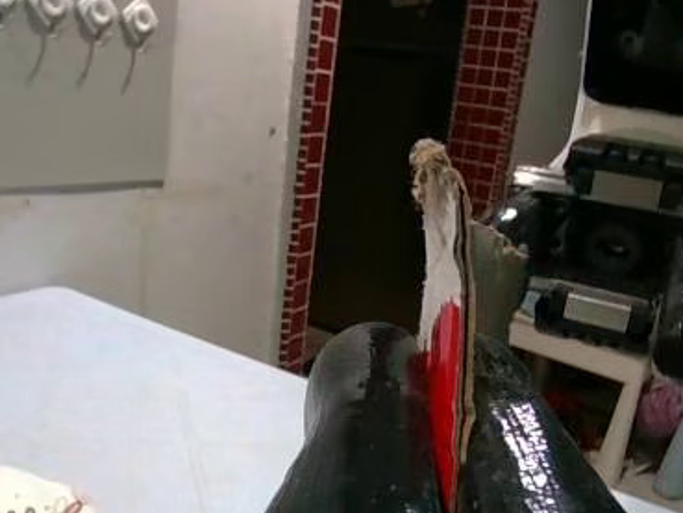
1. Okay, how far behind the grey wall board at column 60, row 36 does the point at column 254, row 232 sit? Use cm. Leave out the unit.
32.8
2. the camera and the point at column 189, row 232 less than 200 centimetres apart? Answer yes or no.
Yes
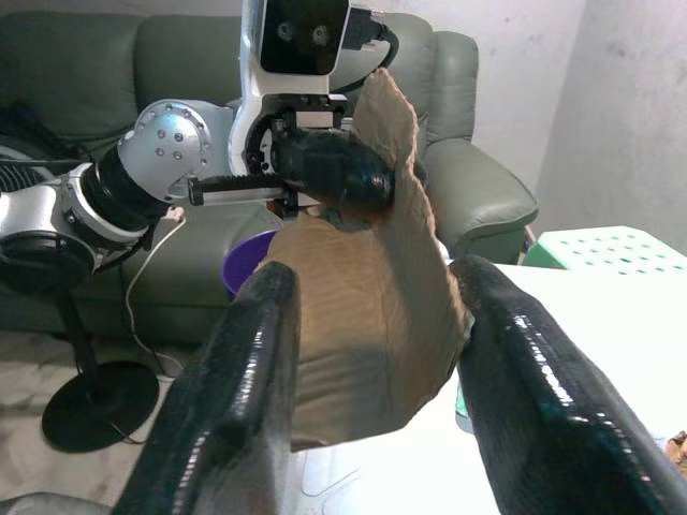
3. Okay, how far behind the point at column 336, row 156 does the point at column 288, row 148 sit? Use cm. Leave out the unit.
3.2
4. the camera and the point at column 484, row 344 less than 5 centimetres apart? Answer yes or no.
No
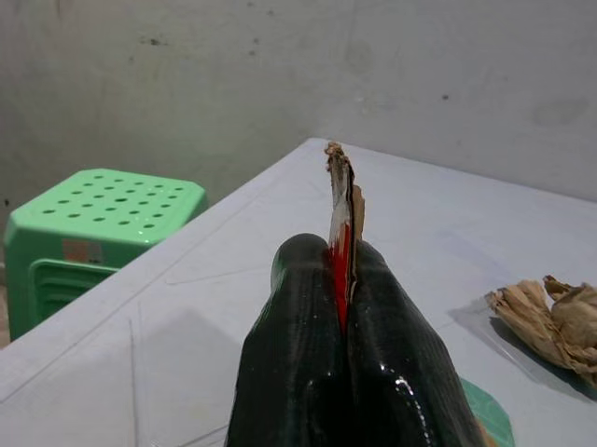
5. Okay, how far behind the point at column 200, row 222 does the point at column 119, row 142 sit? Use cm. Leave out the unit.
52.3
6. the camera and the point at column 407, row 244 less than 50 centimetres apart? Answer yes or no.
Yes
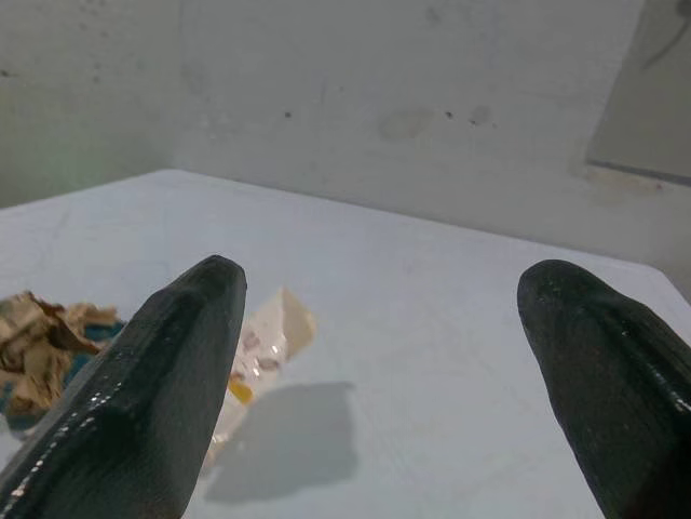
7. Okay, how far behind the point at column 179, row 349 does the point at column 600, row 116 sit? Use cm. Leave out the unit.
50.1
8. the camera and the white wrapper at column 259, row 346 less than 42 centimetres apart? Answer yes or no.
Yes
